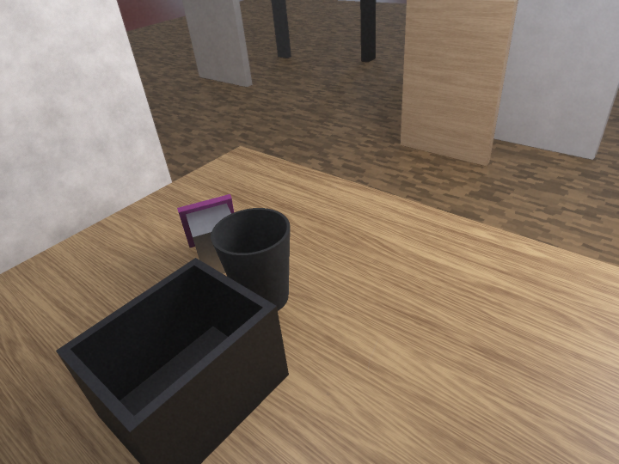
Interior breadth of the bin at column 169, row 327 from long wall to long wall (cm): 9.0
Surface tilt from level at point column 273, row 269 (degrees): 83
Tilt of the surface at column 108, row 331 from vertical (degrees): 0
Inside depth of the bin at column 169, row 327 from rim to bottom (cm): 8.2
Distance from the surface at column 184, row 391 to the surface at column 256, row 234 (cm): 20.7
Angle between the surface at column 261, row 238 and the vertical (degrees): 7
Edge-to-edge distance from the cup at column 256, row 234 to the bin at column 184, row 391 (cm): 1.8
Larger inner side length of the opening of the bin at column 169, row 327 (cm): 11.8
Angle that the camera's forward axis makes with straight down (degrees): 54
